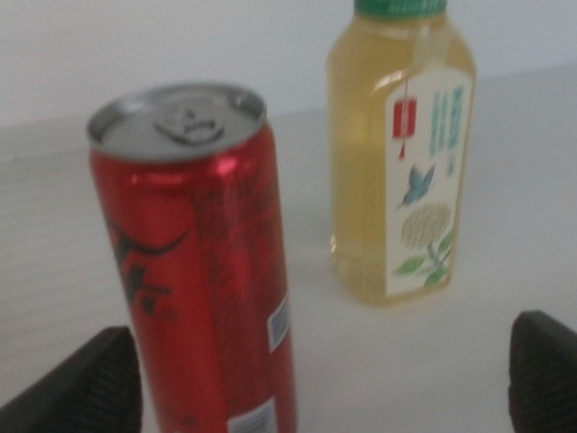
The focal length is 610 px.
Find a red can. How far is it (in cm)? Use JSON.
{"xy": [180, 136], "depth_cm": 16.9}
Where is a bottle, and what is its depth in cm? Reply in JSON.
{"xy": [398, 62], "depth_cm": 25.8}
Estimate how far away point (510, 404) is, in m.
0.117
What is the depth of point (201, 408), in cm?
21.4
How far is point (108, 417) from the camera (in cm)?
10.4
